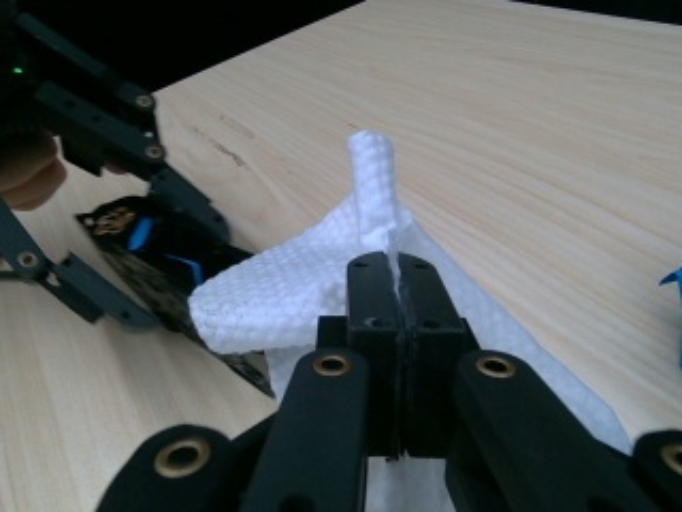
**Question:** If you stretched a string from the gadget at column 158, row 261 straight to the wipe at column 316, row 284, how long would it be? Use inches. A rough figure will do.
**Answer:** About 3 in

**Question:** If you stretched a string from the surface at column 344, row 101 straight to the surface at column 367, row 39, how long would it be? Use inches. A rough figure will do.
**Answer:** About 5 in

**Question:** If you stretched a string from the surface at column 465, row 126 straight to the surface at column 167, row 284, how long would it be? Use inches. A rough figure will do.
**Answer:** About 9 in

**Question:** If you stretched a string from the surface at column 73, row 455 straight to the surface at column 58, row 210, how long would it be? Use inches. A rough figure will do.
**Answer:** About 8 in

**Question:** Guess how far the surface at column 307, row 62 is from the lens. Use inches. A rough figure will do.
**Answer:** About 18 in

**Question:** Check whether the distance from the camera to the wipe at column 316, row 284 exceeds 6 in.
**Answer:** Nope

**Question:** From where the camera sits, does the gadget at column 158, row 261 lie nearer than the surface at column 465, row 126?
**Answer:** Yep

